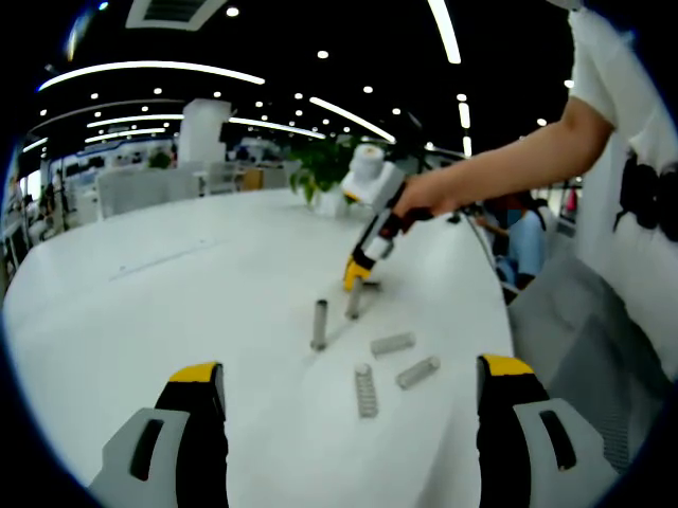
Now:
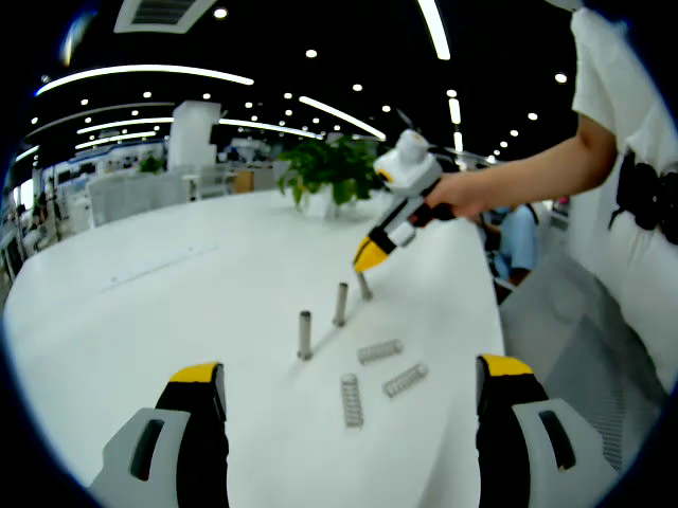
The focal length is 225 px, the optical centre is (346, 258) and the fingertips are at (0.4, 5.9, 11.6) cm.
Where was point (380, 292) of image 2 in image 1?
[392, 288]
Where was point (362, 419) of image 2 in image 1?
[377, 410]
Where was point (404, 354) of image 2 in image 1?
[416, 347]
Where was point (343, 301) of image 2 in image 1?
[357, 294]
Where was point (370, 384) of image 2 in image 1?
[383, 376]
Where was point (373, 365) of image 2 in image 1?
[386, 357]
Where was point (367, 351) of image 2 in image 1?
[380, 344]
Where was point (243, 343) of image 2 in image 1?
[253, 334]
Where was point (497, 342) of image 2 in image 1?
[505, 340]
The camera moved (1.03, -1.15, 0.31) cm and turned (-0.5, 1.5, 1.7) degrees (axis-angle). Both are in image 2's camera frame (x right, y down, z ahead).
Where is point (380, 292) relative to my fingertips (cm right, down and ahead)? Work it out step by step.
In image 1: (392, 288)
Lens distortion: small
With the camera's turn undone = (392, 288) rotated by (0.5, -1.5, -1.7) degrees = (387, 285)
Disparity in x = 387 − 380 = 7 px, too small to triangulate
Estimated depth ≈ 36.5 cm
Right of the camera = (x − centre x) × depth ÷ focal length = (380 − 346) × 36.5 ÷ 225 = 5.5 cm
Down from the camera = (y − centre y) × depth ÷ focal length = (292 − 258) × 36.5 ÷ 225 = 5.5 cm
From the fingertips = (right, down, depth) − fingertips = (5.5, 5.5, 36.5) − (0.4, 5.9, 11.6) = (5.1, -0.4, 24.9) cm
Between the fingers? no
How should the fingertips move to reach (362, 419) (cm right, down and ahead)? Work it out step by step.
In image 1: (377, 410)
Lens distortion: too large to triangulate
Estimated depth ≈ 15.7 cm
Right of the camera ≈ 1.4 cm
Down from the camera ≈ 13.8 cm
From the fingertips = (right, down, depth) − fingertips = (1.4, 13.8, 15.7) − (0.4, 5.9, 11.6) = (1.0, 7.9, 4.1) cm
Between the fingers? no
